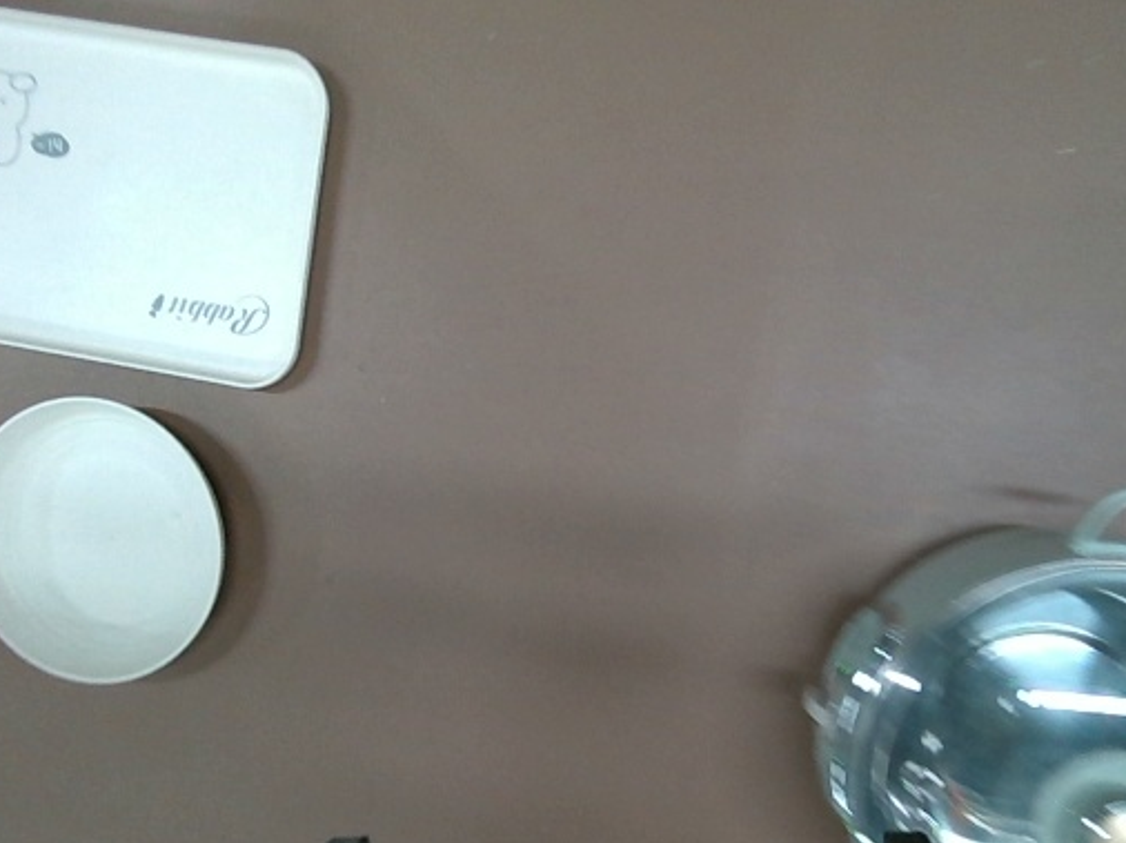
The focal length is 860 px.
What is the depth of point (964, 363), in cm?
53.2
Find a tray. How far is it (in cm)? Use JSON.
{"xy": [136, 212], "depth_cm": 58.1}
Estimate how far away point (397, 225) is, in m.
0.56
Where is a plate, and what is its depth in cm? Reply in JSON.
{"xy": [92, 541], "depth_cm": 61.0}
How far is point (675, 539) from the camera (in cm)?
56.4
